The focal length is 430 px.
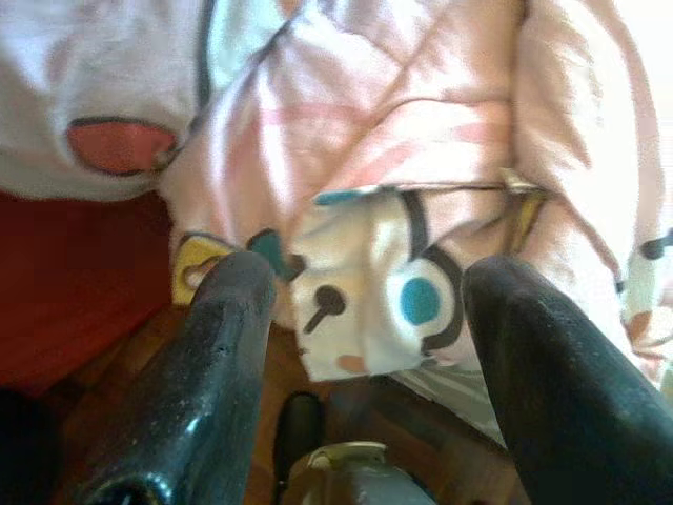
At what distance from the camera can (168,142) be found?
258 mm

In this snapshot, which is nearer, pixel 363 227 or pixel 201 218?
pixel 363 227

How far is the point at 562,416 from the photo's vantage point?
6.3 centimetres

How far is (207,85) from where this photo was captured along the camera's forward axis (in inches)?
9.79

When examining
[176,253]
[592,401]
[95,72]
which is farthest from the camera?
[176,253]

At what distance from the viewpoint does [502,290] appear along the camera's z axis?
0.084 m

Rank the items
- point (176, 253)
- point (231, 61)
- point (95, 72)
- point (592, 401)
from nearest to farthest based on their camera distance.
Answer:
point (592, 401) < point (95, 72) < point (231, 61) < point (176, 253)

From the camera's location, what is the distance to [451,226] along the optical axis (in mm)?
229

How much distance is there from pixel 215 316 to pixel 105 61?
0.212m

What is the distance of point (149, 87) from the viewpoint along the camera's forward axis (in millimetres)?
234

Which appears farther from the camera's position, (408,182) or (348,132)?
(348,132)

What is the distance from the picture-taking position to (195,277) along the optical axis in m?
0.292

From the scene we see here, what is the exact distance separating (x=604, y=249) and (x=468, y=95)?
109mm

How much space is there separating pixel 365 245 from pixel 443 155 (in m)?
0.064

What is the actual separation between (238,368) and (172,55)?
0.221m

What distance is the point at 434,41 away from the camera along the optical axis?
0.263 metres

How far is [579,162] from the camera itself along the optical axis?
0.686ft

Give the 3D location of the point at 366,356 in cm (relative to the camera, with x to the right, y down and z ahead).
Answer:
(1.6, 6.4, 25.8)

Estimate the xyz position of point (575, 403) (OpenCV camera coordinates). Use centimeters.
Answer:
(3.4, 2.2, 6.0)

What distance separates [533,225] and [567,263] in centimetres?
2.5

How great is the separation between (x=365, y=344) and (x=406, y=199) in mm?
90

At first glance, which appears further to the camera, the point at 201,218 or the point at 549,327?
the point at 201,218

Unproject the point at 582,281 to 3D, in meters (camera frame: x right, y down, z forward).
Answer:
(0.123, 0.016, 0.215)
